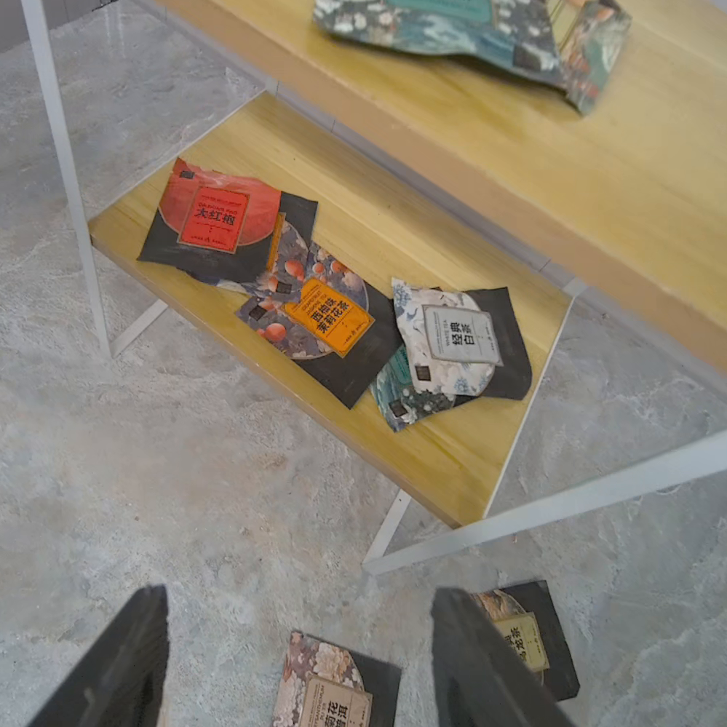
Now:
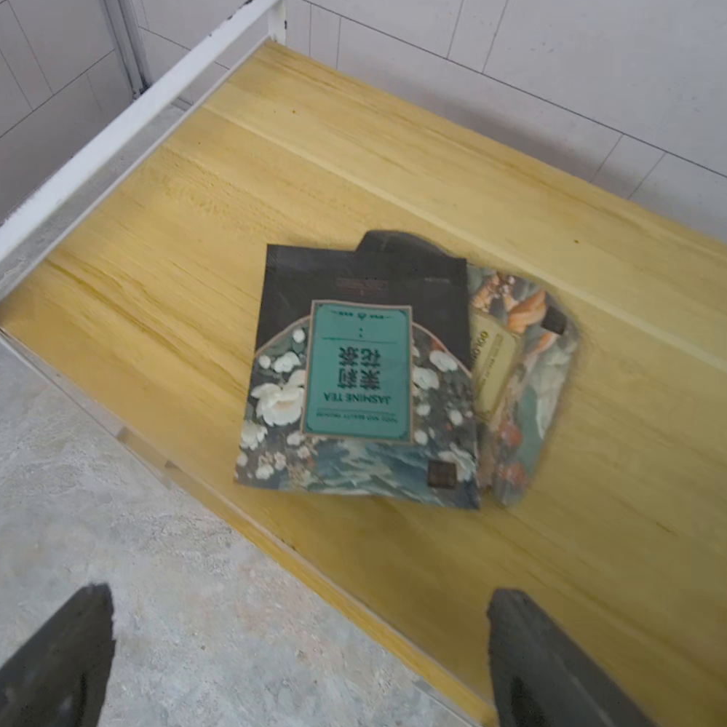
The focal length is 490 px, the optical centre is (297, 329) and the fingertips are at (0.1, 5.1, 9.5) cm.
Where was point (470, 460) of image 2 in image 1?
[552, 57]
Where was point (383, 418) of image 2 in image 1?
[466, 7]
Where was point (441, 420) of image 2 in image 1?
[521, 26]
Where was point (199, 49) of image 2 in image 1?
out of view
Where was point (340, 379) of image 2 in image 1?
out of view
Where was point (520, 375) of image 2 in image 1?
[585, 28]
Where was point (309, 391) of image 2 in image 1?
out of view
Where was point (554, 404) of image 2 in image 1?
[617, 53]
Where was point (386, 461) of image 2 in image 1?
[471, 38]
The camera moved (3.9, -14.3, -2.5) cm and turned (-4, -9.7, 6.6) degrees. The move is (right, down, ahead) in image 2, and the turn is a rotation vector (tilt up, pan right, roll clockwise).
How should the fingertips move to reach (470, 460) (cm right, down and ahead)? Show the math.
Match in image 1: (552, 57)
Lens distortion: small
With the camera's turn undone = (552, 57) rotated by (4, 9.7, -6.6) degrees = (642, -61)
Shift in y = -61 - 460 = -521 px
Pixels from centre = -61 - 329 = -390 px
Depth = (focal length × move down - pixels from centre × move ahead) / shift = (490 × (-14.3) - (-390) × (-2.5)) / (-521) = (-7007 - 975) / (-521) = -7982 / (-521) = 15.3 cm
Right of the camera ≈ 5.4 cm
Down from the camera ≈ 3.8 cm
From the fingertips = (right, down, depth) - fingertips = (5.4, 3.8, 15.3) - (0.1, 5.1, 9.5) = (5.3, -1.3, 5.8) cm
Between the fingers? no
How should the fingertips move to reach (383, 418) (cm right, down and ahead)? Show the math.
Match in image 1: (466, 7)
Lens distortion: small
With the camera's turn undone = (466, 7) rotated by (4, 9.7, -6.6) degrees = (531, -96)
Shift in y = -96 - 418 = -514 px
Pixels from centre = -96 - 329 = -425 px
Depth = (focal length × move down - pixels from centre × move ahead) / shift = (490 × (-14.3) - (-425) × (-2.5)) / (-514) = (-7007 - 1062.5) / (-514) = -8069.5 / (-514) = 15.7 cm
Right of the camera ≈ 2.7 cm
Down from the camera ≈ 2.6 cm
From the fingertips = (right, down, depth) - fingertips = (2.7, 2.6, 15.7) - (0.1, 5.1, 9.5) = (2.6, -2.5, 6.2) cm
Between the fingers? no
